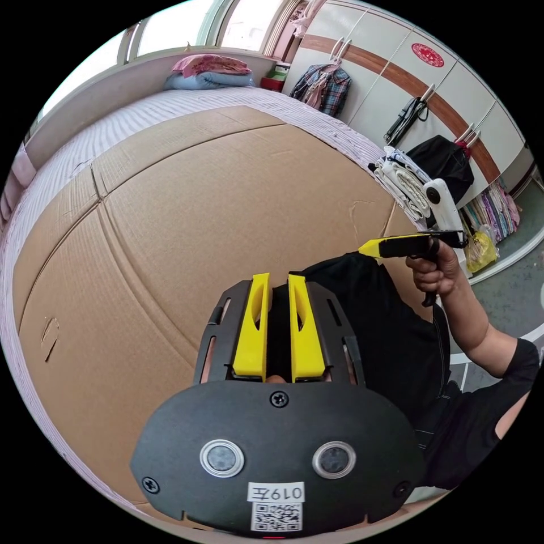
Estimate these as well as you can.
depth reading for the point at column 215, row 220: 0.274 m
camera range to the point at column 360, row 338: 0.231 m
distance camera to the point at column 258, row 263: 0.265 m
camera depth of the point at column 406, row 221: 0.491 m
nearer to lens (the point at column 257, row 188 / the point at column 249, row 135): The point at column 257, row 188
